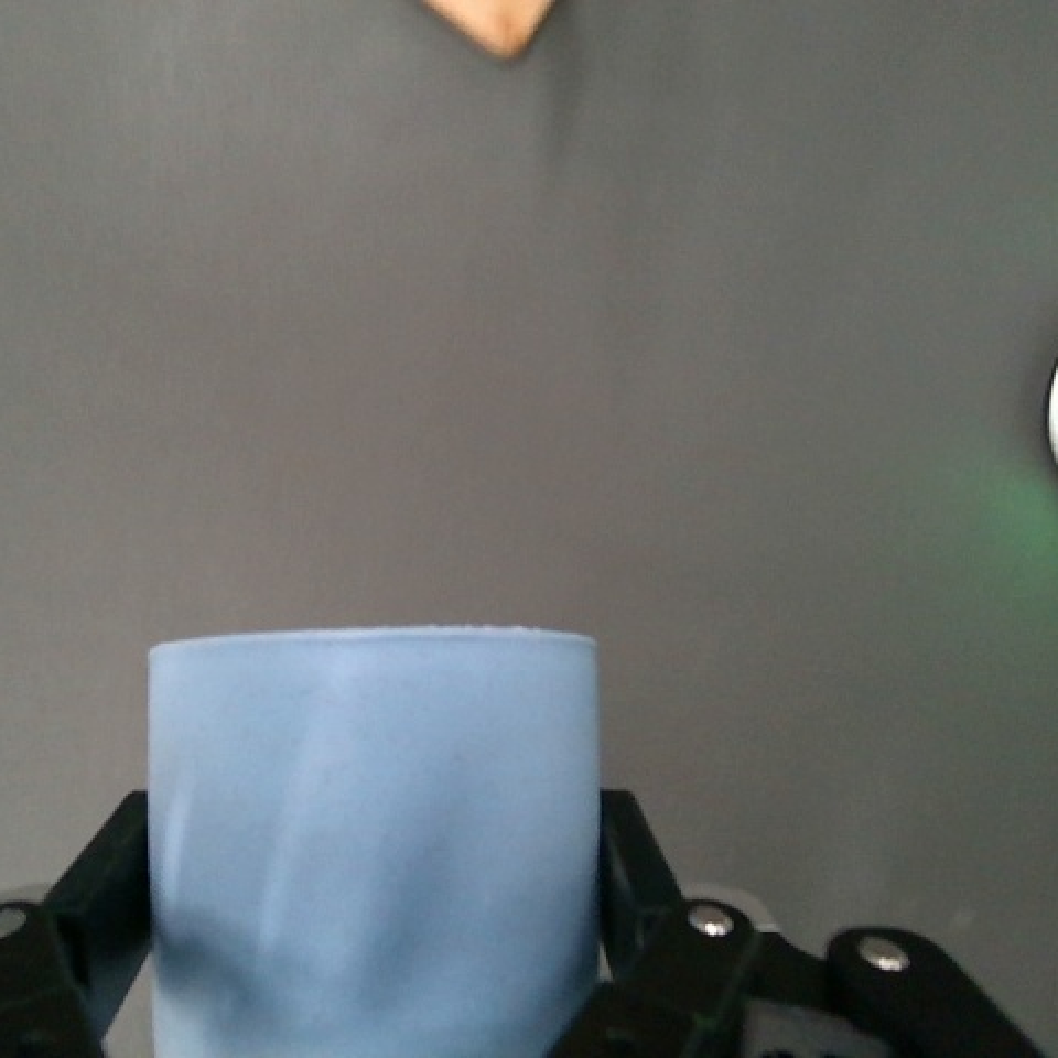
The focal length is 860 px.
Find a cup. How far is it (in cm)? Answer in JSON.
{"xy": [378, 794], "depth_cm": 10.6}
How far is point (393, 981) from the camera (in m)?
0.10
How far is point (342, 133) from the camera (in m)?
0.47
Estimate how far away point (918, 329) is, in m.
0.50
